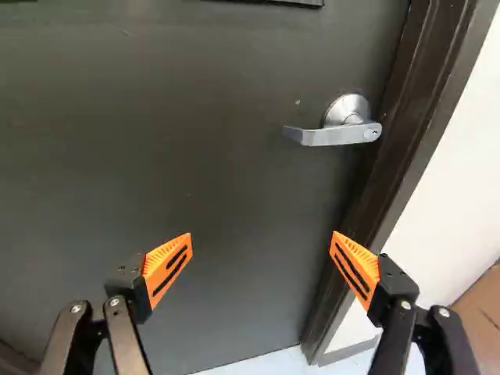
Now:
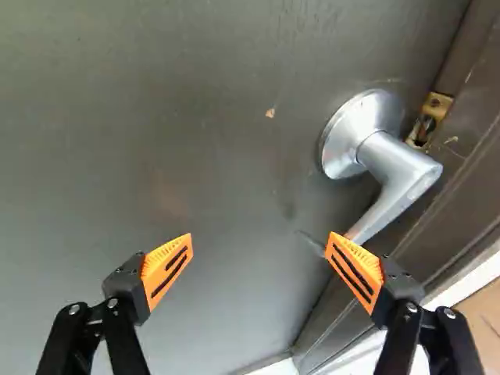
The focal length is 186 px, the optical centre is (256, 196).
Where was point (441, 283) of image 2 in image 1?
[393, 200]
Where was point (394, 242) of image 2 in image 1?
[367, 185]
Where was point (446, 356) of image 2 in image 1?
on the gripper
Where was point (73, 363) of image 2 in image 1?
on the gripper
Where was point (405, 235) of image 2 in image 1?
[372, 177]
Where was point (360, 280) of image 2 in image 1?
on the gripper
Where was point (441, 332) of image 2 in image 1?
on the gripper
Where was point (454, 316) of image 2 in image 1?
on the gripper
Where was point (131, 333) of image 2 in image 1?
on the gripper
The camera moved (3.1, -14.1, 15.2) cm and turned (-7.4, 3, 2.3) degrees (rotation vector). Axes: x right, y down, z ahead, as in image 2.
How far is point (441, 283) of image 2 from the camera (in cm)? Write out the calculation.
Same point in image 1: (393, 200)
Lens distortion: too large to triangulate
Depth by eye ≈ 19.5 cm
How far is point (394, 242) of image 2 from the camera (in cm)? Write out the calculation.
Same point in image 1: (367, 185)
Lens distortion: small
Corrected for the turn = (367, 185) rotated by (7.4, -3, -2.3) degrees = (355, 157)
Disparity in y = 157 - 242 = -85 px
Pixels from centre = 157 - 196 = -39 px
Depth = (focal length · move down - pixels from centre · move ahead) / disparity = (186 · (-14.1) - (-39) · 15.2) / (-85) = (-2622.6 - (-592.8)) / (-85) = -2029.8 / (-85) = 23.9 cm
